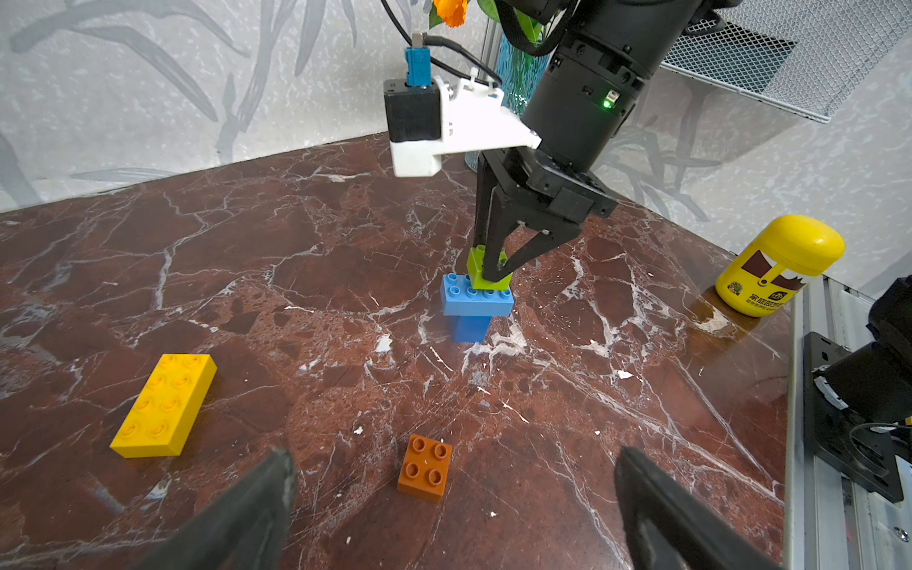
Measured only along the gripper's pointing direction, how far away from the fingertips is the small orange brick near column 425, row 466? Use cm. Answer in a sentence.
Along the tool axis, the small orange brick near column 425, row 466 sits beyond the tool tip by 8.3 cm.
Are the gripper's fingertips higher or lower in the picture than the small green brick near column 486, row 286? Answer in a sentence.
In the picture, the gripper's fingertips appear lower than the small green brick near column 486, row 286.
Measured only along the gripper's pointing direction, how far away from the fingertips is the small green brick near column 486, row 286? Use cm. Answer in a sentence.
Along the tool axis, the small green brick near column 486, row 286 sits beyond the tool tip by 18.4 cm.
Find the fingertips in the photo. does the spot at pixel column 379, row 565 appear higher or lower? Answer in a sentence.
In the photo, the spot at pixel column 379, row 565 appears lower than the fingertips.
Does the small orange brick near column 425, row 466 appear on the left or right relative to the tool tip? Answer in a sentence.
Relative to my fingers, the small orange brick near column 425, row 466 is on my left.
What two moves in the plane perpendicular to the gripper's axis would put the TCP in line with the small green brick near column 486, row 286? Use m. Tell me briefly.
The gripper should go 0.027 m right and 0.040 m down.
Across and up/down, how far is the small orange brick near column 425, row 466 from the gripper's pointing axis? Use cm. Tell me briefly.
Move 2.0 cm left and 12.0 cm down.
